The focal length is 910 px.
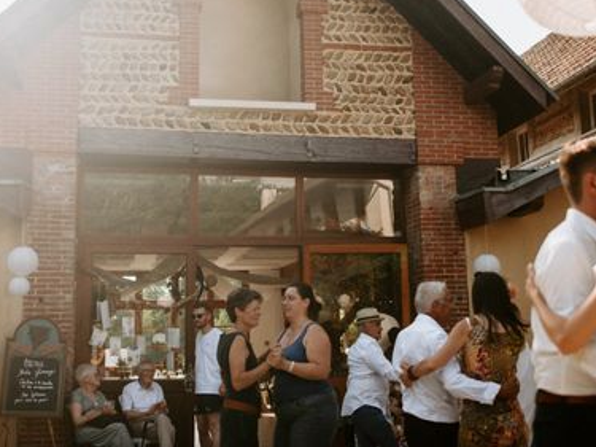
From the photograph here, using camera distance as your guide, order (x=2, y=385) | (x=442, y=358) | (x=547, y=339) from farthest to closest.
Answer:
(x=2, y=385), (x=442, y=358), (x=547, y=339)

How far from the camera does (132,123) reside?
9539 mm

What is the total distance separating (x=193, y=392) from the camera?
31.2 ft

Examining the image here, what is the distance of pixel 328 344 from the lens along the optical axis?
5735 millimetres

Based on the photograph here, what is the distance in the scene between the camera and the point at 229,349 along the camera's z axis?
5.67 metres

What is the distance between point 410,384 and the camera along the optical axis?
527cm

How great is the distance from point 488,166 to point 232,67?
313cm

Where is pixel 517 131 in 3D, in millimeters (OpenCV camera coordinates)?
(4463, -1878, 18376)

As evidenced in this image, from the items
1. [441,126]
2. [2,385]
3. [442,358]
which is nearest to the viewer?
[442,358]

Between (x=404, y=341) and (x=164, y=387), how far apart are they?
4.57 metres

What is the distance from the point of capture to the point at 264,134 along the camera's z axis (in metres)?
9.79

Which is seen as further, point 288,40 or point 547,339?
point 288,40

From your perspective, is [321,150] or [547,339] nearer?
[547,339]

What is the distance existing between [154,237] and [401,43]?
3.57m

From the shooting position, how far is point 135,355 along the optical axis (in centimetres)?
953

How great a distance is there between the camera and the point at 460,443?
5197 millimetres

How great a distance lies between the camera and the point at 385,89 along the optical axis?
10180mm

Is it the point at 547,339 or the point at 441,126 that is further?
the point at 441,126

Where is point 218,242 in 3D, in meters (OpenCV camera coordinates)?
(-0.85, 0.20, 9.74)

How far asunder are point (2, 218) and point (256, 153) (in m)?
2.71

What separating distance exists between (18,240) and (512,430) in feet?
19.1

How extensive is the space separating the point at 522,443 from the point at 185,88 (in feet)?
19.1

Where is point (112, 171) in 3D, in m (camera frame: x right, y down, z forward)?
(-2.00, -0.57, 9.72)
